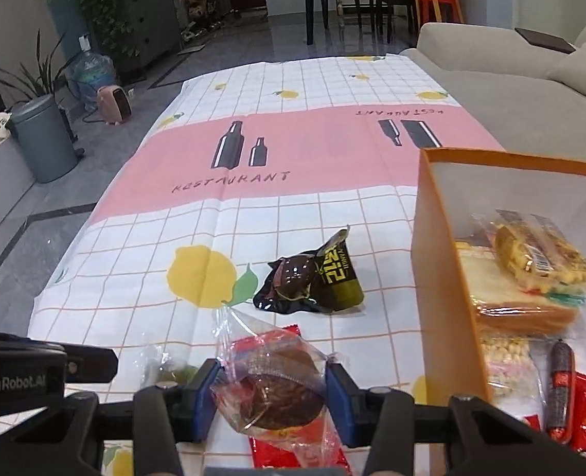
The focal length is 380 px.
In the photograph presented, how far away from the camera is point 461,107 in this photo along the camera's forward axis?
0.681m

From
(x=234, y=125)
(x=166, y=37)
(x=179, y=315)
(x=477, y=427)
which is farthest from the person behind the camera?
(x=166, y=37)

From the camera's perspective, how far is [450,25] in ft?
3.373

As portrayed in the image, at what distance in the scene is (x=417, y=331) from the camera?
0.306 m

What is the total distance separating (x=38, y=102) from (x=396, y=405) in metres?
1.953

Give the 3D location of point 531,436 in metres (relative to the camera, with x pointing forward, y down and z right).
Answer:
(0.061, 0.039, 0.051)

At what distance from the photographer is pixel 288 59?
8.900 ft

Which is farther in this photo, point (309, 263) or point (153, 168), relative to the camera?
point (153, 168)

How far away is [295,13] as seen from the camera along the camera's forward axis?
14.456ft

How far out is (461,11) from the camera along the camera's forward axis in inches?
91.09

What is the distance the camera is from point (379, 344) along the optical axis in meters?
0.301

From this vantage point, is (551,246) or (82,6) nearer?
(551,246)

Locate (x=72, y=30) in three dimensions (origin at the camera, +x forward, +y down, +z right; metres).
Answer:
(2.174, -1.566, -1.559)

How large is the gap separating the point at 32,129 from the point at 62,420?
1.875 m

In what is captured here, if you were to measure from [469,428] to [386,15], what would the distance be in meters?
4.241

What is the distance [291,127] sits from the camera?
646 mm

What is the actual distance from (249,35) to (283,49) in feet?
3.410

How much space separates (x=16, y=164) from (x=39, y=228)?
1.663ft

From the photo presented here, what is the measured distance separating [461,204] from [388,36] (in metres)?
3.357

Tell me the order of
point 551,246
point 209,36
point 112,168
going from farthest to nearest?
point 209,36 > point 112,168 > point 551,246

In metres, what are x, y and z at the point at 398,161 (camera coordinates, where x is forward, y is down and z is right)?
(0.523, -0.109, 0.148)

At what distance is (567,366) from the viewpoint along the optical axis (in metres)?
0.232

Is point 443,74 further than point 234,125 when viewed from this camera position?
Yes
